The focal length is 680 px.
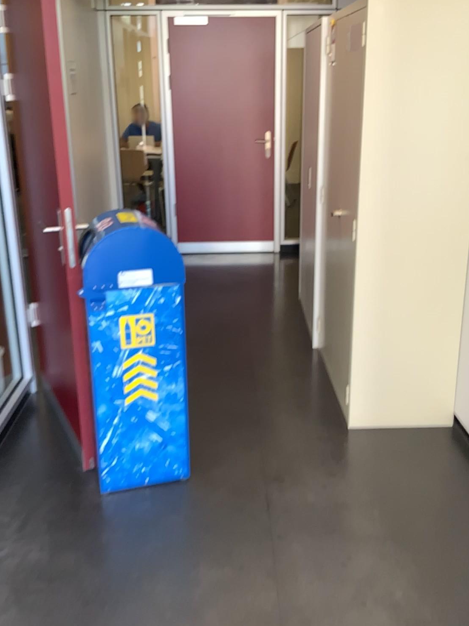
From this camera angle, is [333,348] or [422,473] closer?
[422,473]

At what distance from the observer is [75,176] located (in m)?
2.77

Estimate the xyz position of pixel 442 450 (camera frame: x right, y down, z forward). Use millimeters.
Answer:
(934, 618, 3074)

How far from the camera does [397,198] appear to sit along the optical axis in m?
2.90

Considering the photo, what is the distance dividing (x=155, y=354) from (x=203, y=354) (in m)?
1.57

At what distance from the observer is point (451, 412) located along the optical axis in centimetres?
324

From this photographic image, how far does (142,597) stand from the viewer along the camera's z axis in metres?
2.23

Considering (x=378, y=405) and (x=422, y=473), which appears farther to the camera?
(x=378, y=405)

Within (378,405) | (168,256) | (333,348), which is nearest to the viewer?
(168,256)

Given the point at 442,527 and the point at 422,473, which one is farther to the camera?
the point at 422,473

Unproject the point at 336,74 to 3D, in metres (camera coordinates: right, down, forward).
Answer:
(0.42, -0.98, 2.77)

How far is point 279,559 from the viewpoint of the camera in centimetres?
240

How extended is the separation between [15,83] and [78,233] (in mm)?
1012

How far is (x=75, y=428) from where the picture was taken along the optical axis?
2.98m

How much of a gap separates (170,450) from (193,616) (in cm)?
76

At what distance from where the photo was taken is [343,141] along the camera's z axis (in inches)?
112

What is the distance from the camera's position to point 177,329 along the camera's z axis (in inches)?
104

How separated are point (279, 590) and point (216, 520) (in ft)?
1.44

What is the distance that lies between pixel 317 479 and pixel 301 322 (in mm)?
1924

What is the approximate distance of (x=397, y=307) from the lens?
120 inches

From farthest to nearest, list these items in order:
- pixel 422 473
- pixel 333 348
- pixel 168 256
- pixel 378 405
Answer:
pixel 333 348, pixel 378 405, pixel 422 473, pixel 168 256

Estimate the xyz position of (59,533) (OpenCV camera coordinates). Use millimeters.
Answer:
(-644, 812, 2558)

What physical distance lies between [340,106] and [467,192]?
26.0 inches
